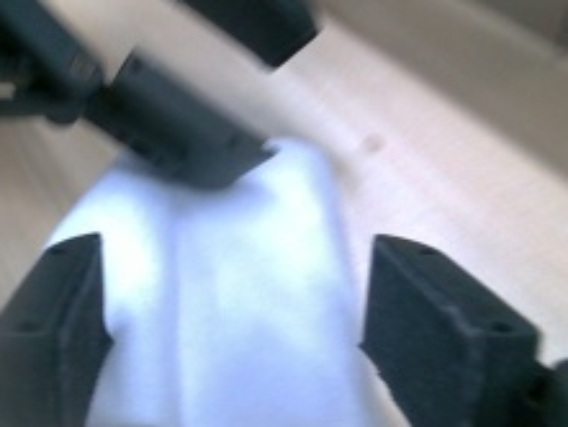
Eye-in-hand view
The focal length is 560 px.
camera-to-spot at 132,261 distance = 9.6 centimeters
more distant: the spot at 273,271 or the spot at 158,317 = the spot at 273,271
the spot at 91,101 depth (from camera) = 11.5 centimeters
the spot at 194,376 depth (from camera) = 9.4 centimeters
the spot at 381,60 range from camera = 19.5 centimeters
the spot at 181,57 distance from lens = 21.2 centimeters
Distance (the spot at 181,57, the spot at 194,376) = 14.8 centimeters
real distance the spot at 91,101 to the spot at 381,60 = 11.1 centimeters
